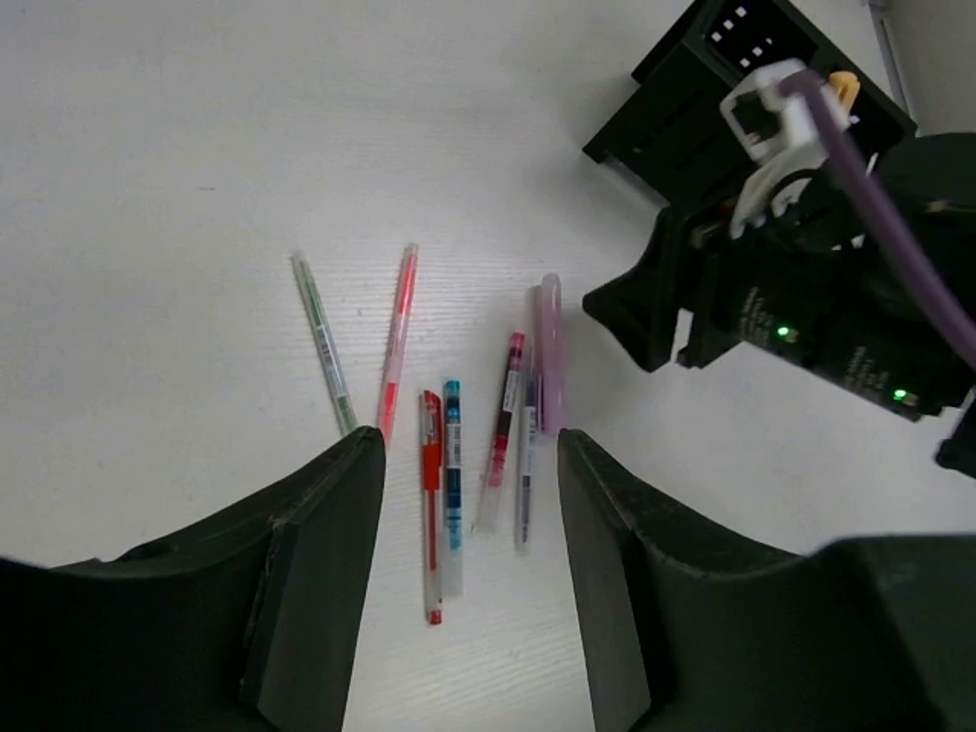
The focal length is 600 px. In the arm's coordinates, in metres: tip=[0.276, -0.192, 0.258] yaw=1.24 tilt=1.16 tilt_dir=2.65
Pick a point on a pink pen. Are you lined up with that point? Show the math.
Pink pen: at (490, 507)
Where the gripper would land if lowered vertically: (347, 489)
Offset right in the image ≈ 0.096 m
Offset up in the image ≈ -0.011 m
Image right, in the arm's axes = (cos(yaw), sin(yaw)) = (cos(1.24), sin(1.24)) = (0.325, 0.946)
Image up, in the arm's axes = (-sin(yaw), cos(yaw)) = (-0.946, 0.325)
Move = offset right * image right + offset up * image up = 0.096 * (0.325, 0.946) + (-0.011) * (-0.946, 0.325) = (0.042, 0.087) m
Target = tip + move = (0.276, -0.192) + (0.042, 0.087) = (0.318, -0.105) m
Distance to move = sqrt(0.042^2 + 0.087^2) = 0.097 m
Lined up (within 0.02 m)? 0.097 >= 0.02, so no
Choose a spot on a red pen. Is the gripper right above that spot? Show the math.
Red pen: at (432, 453)
Where the gripper would land if lowered vertically: (347, 489)
Offset right in the image ≈ 0.053 m
Offset up in the image ≈ 0.024 m
Image right, in the arm's axes = (cos(yaw), sin(yaw)) = (cos(1.24), sin(1.24)) = (0.325, 0.946)
Image up, in the arm's axes = (-sin(yaw), cos(yaw)) = (-0.946, 0.325)
Move = offset right * image right + offset up * image up = 0.053 * (0.325, 0.946) + 0.024 * (-0.946, 0.325) = (-0.005, 0.058) m
Target = tip + move = (0.276, -0.192) + (-0.005, 0.058) = (0.271, -0.134) m
Distance to move = sqrt((-0.005)^2 + 0.058^2) = 0.058 m
Lined up (within 0.02 m)? 0.058 >= 0.02, so no
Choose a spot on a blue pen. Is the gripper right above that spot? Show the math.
Blue pen: at (452, 575)
Where the gripper would land if lowered vertically: (347, 489)
Offset right in the image ≈ 0.069 m
Offset up in the image ≈ -0.054 m
Image right, in the arm's axes = (cos(yaw), sin(yaw)) = (cos(1.24), sin(1.24)) = (0.325, 0.946)
Image up, in the arm's axes = (-sin(yaw), cos(yaw)) = (-0.946, 0.325)
Move = offset right * image right + offset up * image up = 0.069 * (0.325, 0.946) + (-0.054) * (-0.946, 0.325) = (0.074, 0.048) m
Target = tip + move = (0.276, -0.192) + (0.074, 0.048) = (0.350, -0.144) m
Distance to move = sqrt(0.074^2 + 0.048^2) = 0.088 m
Lined up (within 0.02 m)? 0.088 >= 0.02, so no
